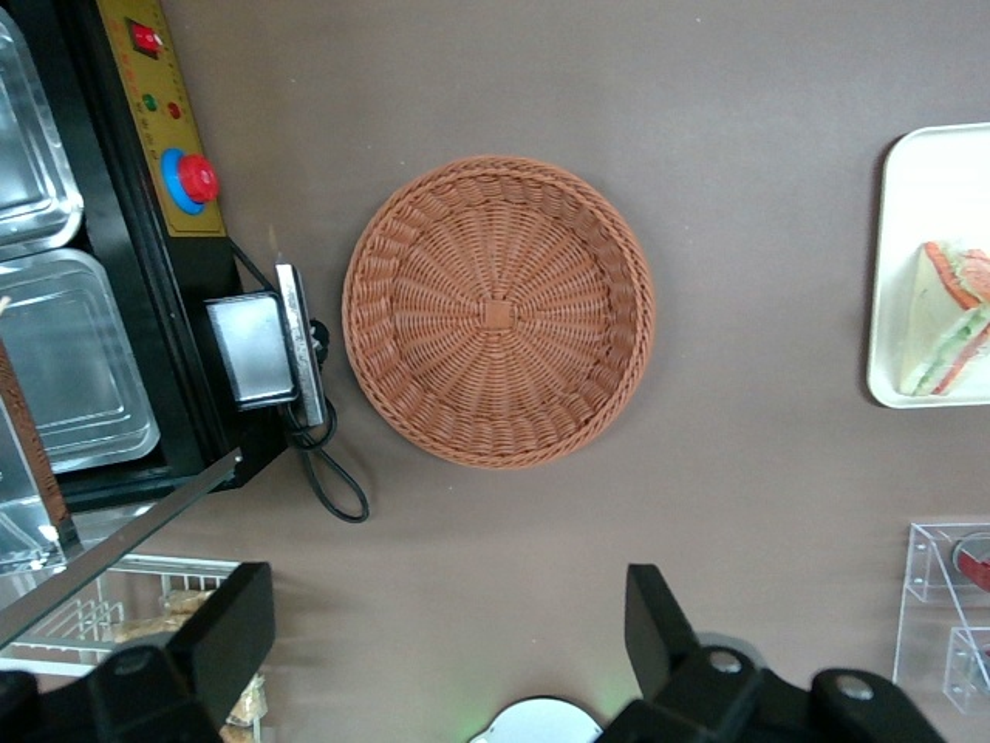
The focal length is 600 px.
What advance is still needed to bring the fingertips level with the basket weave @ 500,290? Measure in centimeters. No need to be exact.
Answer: 44 centimeters.
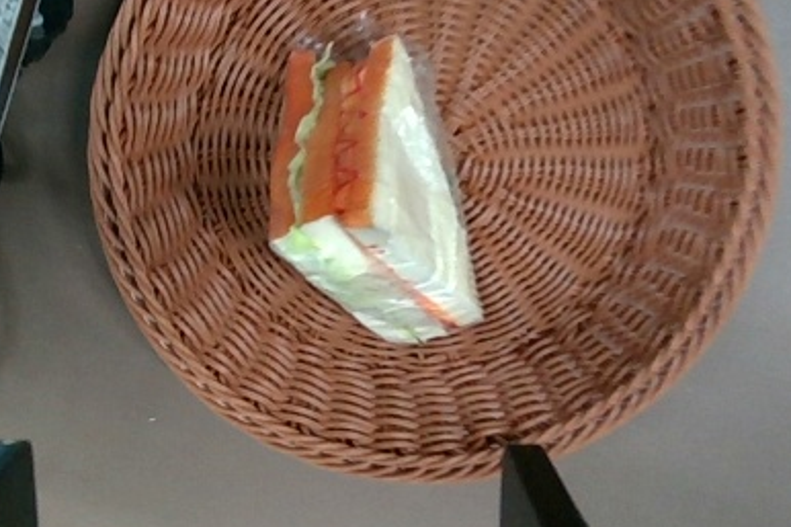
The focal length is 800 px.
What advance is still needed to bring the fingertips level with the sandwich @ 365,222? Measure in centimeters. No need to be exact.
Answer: 10 centimeters.
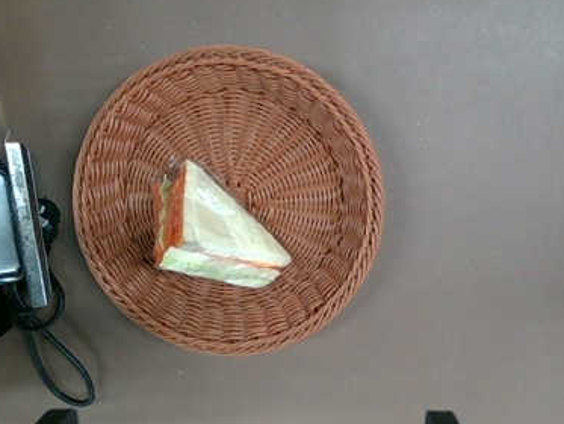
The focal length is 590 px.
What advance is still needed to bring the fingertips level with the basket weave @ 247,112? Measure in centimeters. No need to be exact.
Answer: 43 centimeters.
